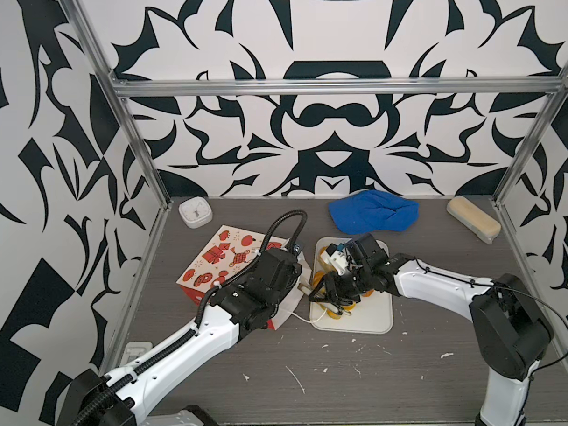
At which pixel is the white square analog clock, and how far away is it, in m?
(196, 212), 1.149 m
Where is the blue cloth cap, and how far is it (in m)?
(370, 211), 1.139 m
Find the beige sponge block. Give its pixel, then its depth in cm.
(484, 226), 111.7 cm
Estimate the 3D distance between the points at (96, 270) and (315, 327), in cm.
58.2
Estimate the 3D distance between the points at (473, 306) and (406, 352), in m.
0.431
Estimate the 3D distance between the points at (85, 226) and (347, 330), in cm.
70.3
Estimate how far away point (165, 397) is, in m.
0.471
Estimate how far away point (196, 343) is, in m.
0.496
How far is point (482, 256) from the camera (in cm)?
110.6
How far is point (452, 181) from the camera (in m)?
1.229
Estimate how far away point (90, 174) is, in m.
0.890
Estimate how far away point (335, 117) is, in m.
1.043
